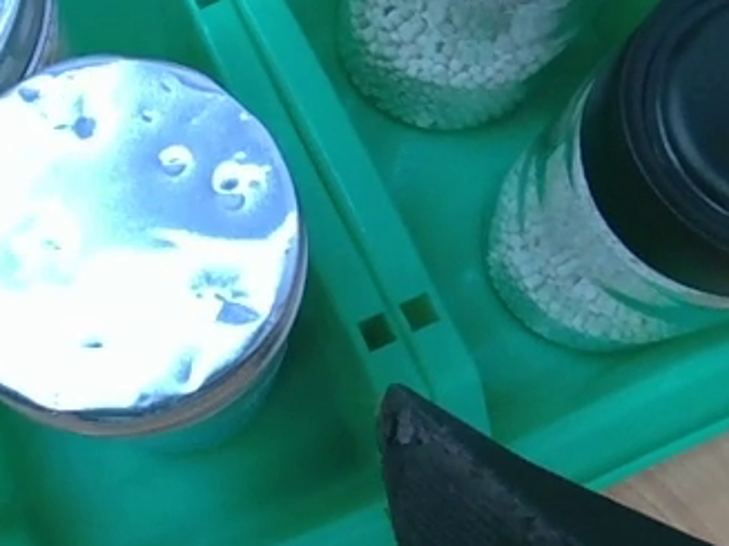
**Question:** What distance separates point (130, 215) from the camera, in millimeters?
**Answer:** 134 mm.

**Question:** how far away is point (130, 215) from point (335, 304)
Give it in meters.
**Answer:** 0.084 m.

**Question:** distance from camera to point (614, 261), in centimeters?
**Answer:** 21.9 cm.

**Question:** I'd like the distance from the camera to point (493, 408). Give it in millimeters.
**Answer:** 282 mm.

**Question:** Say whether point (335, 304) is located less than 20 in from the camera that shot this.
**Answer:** Yes.

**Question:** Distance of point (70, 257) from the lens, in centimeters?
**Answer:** 13.2 cm.

